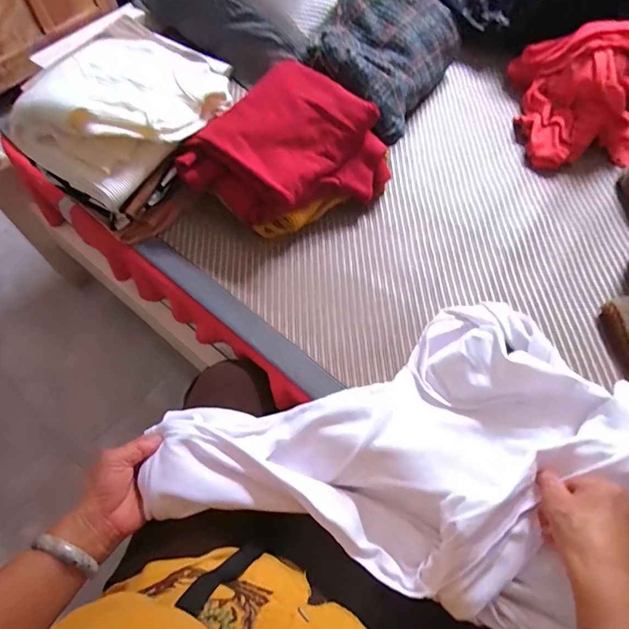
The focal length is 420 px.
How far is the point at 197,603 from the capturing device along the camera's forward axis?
33.6cm

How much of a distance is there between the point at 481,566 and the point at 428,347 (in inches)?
9.31

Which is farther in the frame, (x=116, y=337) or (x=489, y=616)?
(x=116, y=337)

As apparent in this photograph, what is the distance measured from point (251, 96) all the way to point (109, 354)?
2.244 feet

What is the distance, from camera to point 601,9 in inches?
28.96

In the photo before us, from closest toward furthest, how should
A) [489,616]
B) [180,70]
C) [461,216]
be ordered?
[489,616], [180,70], [461,216]

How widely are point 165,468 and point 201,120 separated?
19.24 inches

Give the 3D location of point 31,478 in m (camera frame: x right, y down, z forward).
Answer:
(-0.590, 0.342, 0.849)

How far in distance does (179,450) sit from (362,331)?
0.271 metres

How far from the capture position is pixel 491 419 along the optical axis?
495 mm

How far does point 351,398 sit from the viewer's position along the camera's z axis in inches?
19.55

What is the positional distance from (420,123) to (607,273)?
1.267ft

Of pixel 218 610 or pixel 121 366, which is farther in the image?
pixel 121 366

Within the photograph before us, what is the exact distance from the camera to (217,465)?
0.457 metres

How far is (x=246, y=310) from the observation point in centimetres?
57.7

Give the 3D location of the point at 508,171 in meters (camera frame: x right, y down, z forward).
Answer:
(0.317, -0.234, 0.712)

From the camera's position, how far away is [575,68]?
2.288 ft

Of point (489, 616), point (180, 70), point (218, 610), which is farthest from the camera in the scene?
point (180, 70)

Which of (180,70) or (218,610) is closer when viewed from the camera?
(218,610)

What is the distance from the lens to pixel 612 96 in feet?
2.147

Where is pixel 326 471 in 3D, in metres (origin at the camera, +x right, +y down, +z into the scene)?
(0.013, 0.183, 0.491)

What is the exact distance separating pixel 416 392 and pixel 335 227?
0.918 ft

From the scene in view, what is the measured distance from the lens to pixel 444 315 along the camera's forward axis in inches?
21.87
